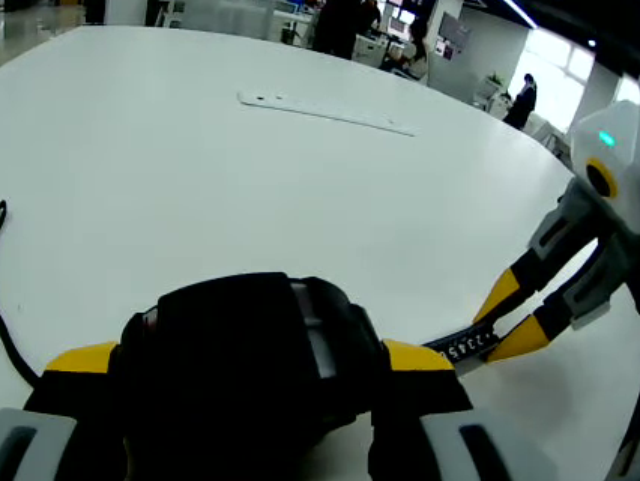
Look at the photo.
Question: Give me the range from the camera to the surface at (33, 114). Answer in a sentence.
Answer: The distance from the camera to the surface at (33, 114) is 216 millimeters.

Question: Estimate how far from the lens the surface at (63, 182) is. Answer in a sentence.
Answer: The z-distance from the camera to the surface at (63, 182) is 176 millimeters.

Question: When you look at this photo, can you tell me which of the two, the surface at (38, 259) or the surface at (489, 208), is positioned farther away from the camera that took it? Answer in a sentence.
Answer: From the camera's viewpoint, the farther of the surface at (38, 259) and the surface at (489, 208) is the surface at (489, 208).

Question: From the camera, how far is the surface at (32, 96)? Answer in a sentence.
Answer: From the lens, the surface at (32, 96) is about 238 millimeters away.

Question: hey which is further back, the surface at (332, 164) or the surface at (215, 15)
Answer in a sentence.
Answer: For the surface at (332, 164) versus the surface at (215, 15), the deeper object is the surface at (215, 15).

